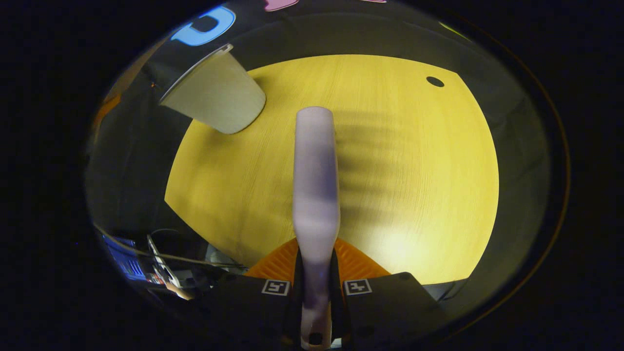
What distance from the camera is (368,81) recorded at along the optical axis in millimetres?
208

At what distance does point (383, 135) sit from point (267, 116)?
7.89 inches

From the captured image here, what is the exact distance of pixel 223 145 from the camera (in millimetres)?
275

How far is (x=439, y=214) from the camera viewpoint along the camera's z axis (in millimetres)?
151

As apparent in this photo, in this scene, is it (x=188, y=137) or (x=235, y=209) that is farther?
(x=188, y=137)

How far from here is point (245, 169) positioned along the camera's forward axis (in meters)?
0.246

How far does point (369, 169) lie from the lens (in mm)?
187

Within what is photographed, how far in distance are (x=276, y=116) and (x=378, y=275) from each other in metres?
0.284

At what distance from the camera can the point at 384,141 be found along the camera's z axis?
7.33 inches

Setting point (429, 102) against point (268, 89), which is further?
point (268, 89)

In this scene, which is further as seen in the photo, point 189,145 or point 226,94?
point 189,145

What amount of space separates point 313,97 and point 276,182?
0.175m

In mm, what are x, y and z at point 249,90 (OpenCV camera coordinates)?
(-106, -168, 205)

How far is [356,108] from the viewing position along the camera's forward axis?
20.8cm

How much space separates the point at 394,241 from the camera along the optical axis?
16.3cm

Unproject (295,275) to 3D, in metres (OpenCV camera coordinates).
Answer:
(-0.011, 0.067, 0.078)

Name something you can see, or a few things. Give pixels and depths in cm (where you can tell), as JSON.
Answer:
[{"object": "yellow wooden bench", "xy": [414, 170], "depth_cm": 16.8}, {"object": "lilac-handled black-bristled broom", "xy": [316, 185]}]

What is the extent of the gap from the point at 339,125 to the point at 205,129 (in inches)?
13.16
